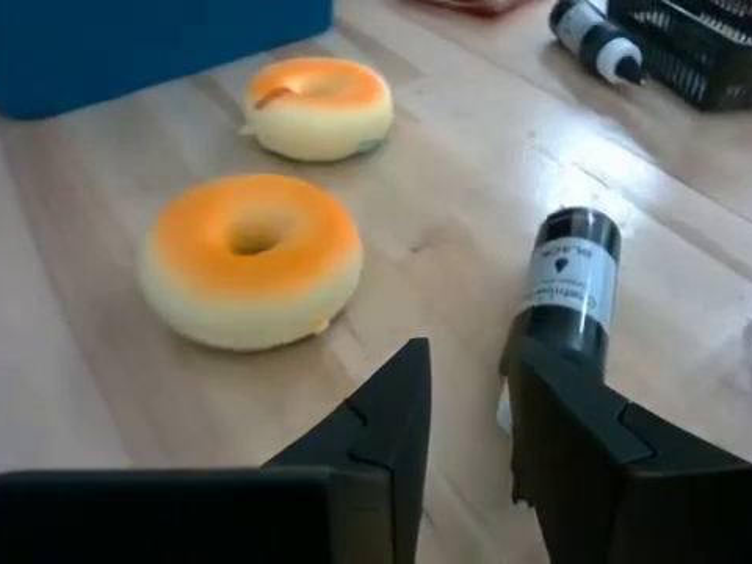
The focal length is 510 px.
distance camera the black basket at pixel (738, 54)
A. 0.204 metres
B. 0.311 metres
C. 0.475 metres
B.
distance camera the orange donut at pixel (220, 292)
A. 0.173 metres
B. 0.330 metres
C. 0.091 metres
A.
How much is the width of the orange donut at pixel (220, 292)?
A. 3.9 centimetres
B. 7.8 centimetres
B.
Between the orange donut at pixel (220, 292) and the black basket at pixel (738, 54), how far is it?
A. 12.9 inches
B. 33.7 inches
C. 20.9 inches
A.
